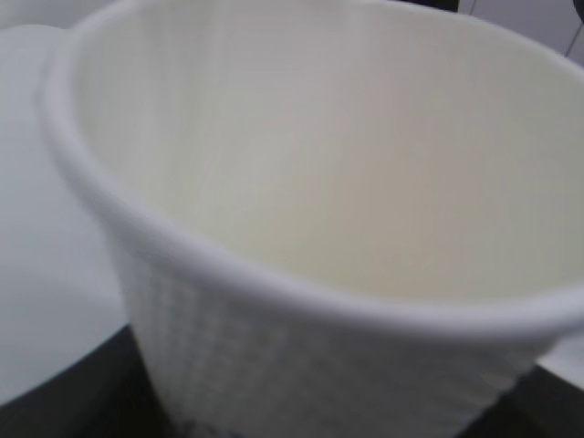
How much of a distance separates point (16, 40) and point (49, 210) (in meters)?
0.32

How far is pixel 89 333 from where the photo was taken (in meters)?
0.22

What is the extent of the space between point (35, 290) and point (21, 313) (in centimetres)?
1.5

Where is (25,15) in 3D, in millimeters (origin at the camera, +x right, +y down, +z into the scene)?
(-324, -229, 549)

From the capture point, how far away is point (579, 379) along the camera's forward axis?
258 millimetres

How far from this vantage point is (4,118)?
369 millimetres

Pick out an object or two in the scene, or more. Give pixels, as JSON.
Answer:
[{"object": "cup", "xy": [310, 201]}]

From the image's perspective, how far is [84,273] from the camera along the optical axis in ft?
0.83

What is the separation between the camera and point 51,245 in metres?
0.27

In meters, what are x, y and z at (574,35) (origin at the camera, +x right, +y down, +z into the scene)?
(0.440, -0.264, 0.706)

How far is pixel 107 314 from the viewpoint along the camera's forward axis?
9.16 inches

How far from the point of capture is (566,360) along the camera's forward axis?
10.48 inches

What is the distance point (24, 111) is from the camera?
38.5cm
